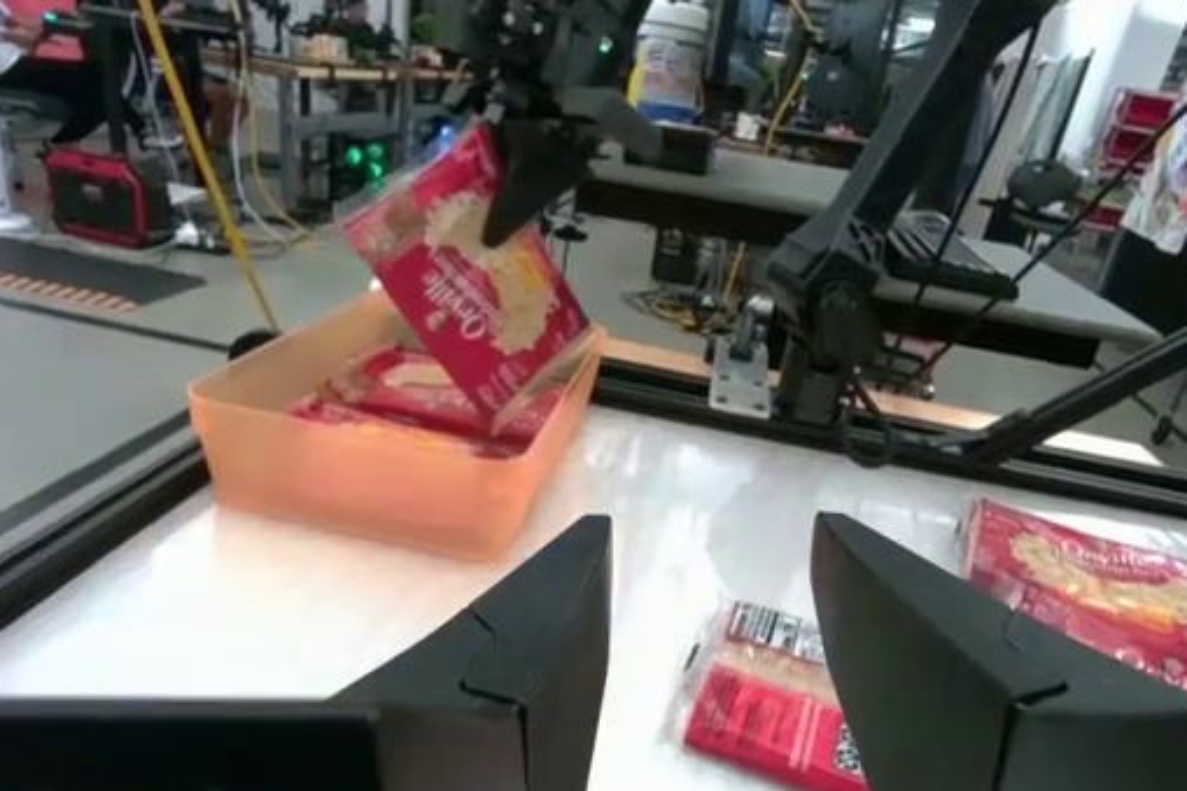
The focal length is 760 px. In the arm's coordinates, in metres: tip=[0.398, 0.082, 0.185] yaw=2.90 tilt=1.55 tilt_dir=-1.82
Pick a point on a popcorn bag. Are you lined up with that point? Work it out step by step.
Popcorn bag: at (483, 299)
Spot straight below the gripper: below the image
Offset right in the image ≈ -0.106 m
Offset up in the image ≈ 0.385 m
Image right, in the arm's axes = (cos(yaw), sin(yaw)) = (cos(2.90), sin(2.90)) = (-0.971, 0.239)
Image up, in the arm's axes = (-sin(yaw), cos(yaw)) = (-0.239, -0.971)
Move = offset right · image right + offset up · image up = -0.106 · (-0.971, 0.239) + 0.385 · (-0.239, -0.971) = (0.011, -0.399) m
New position = tip + move = (0.398, 0.082) + (0.011, -0.399) = (0.409, -0.317) m
Distance to move = √(0.011² + (-0.399)²) = 0.399 m
Lined up (within 0.02 m)? 0.399 ≥ 0.02, so no
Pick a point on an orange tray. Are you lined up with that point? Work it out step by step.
Orange tray: at (381, 486)
Spot straight below the gripper: below the image
Offset right in the image ≈ -0.130 m
Offset up in the image ≈ 0.259 m
Image right, in the arm's axes = (cos(yaw), sin(yaw)) = (cos(2.90), sin(2.90)) = (-0.971, 0.239)
Image up, in the arm's axes = (-sin(yaw), cos(yaw)) = (-0.239, -0.971)
Move = offset right · image right + offset up · image up = -0.130 · (-0.971, 0.239) + 0.259 · (-0.239, -0.971) = (0.064, -0.283) m
New position = tip + move = (0.398, 0.082) + (0.064, -0.283) = (0.462, -0.201) m
Distance to move = √(0.064² + (-0.283)²) = 0.290 m
Lined up (within 0.02 m)? 0.290 ≥ 0.02, so no
